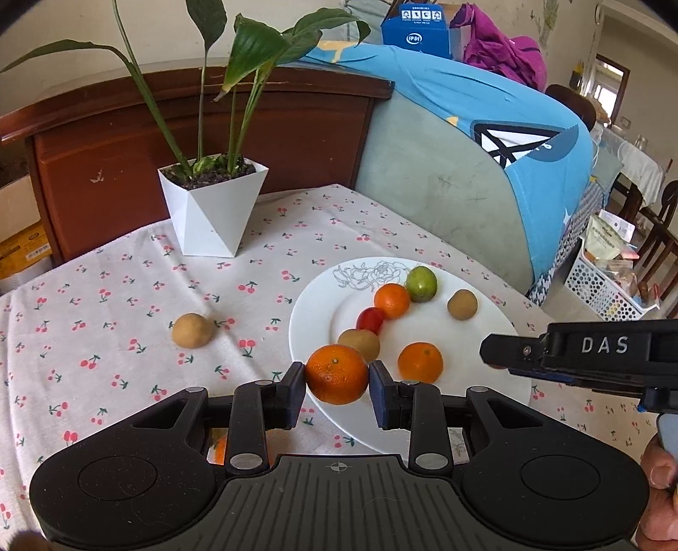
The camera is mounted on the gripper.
Question: Where along the depth axis is the spot at pixel (x=284, y=28), counting from the camera? Answer in a sentence.
Answer: Looking through the camera, the spot at pixel (x=284, y=28) is about 56.2 cm away.

Question: Give the pixel coordinates of the cherry-print tablecloth.
Answer: (x=106, y=297)

Question: The plant at (x=212, y=212): less than 37 cm from camera? (Y/N)
Answer: Y

Question: How far does the spot at pixel (x=320, y=274) lie from the point of view of this shot? Answer in a sentence.
Answer: Relative to the camera, the spot at pixel (x=320, y=274) sits at a depth of 28.2 cm.

Question: What's the camera depth reading for the white plate at (x=466, y=346)? Answer in a sentence.
Answer: Relative to the camera, the white plate at (x=466, y=346) sits at a depth of 26.1 cm.

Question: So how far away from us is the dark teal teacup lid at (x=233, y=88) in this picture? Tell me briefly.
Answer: This photo doesn't show any dark teal teacup lid.

